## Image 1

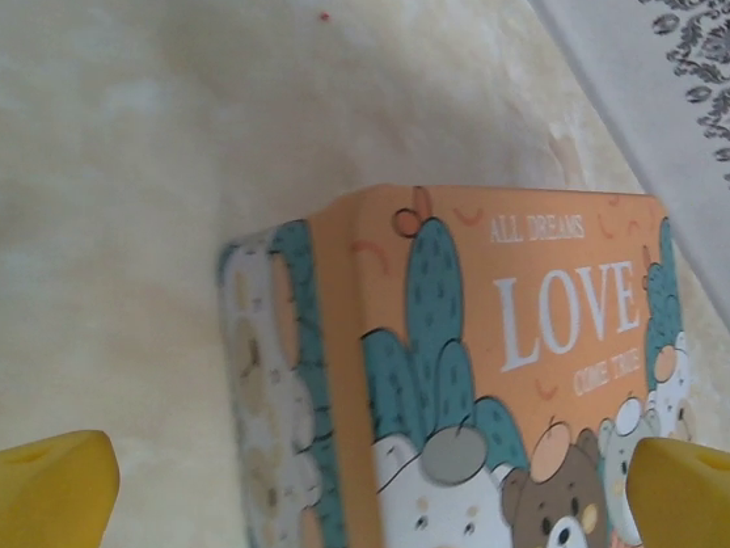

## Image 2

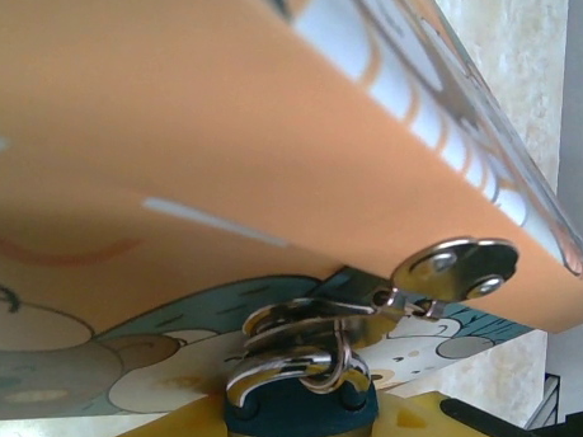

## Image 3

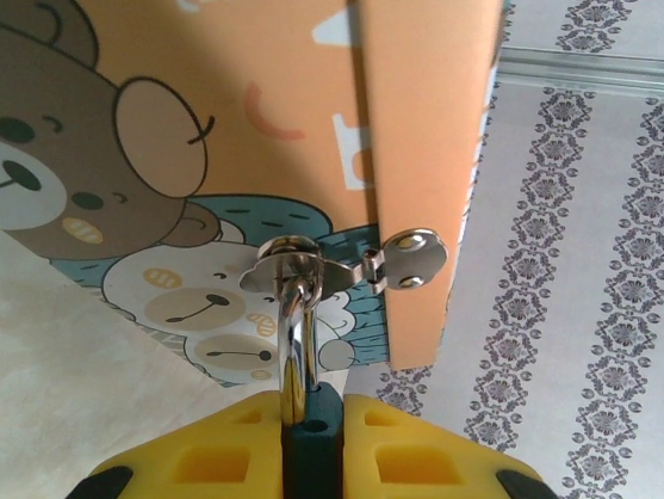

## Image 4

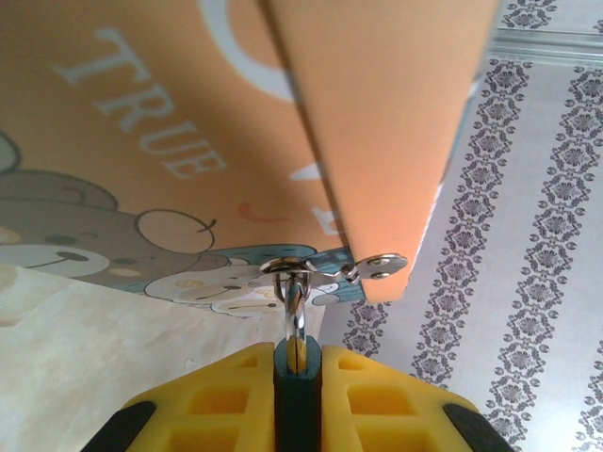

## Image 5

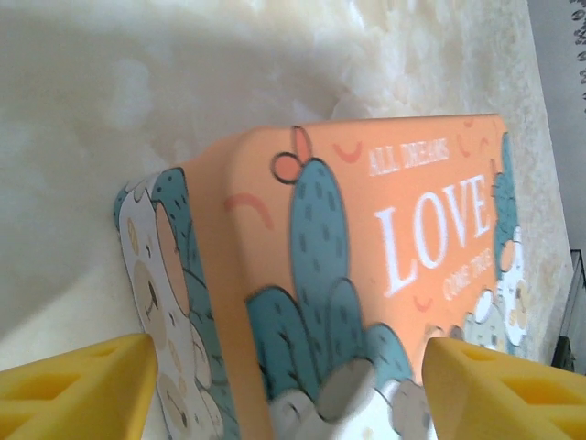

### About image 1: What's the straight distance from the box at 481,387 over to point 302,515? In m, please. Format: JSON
{"answer_m": 0.058}

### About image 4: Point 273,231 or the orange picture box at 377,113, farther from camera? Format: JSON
{"answer": "point 273,231"}

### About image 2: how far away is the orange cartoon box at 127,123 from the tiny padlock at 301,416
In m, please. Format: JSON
{"answer_m": 0.056}

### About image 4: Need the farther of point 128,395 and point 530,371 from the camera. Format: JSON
{"answer": "point 530,371"}

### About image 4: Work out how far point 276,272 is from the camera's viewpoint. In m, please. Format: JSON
{"answer_m": 0.091}

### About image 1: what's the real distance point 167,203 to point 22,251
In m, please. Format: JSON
{"answer_m": 0.040}

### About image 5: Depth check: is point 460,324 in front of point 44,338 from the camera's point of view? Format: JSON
{"answer": false}

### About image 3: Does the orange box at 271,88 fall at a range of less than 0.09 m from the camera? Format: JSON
{"answer": true}

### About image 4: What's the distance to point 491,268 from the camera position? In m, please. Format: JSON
{"answer_m": 0.652}

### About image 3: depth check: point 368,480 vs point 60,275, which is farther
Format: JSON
{"answer": "point 60,275"}

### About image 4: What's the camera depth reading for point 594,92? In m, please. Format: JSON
{"answer_m": 0.620}

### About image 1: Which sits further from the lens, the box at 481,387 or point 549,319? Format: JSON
{"answer": "point 549,319"}

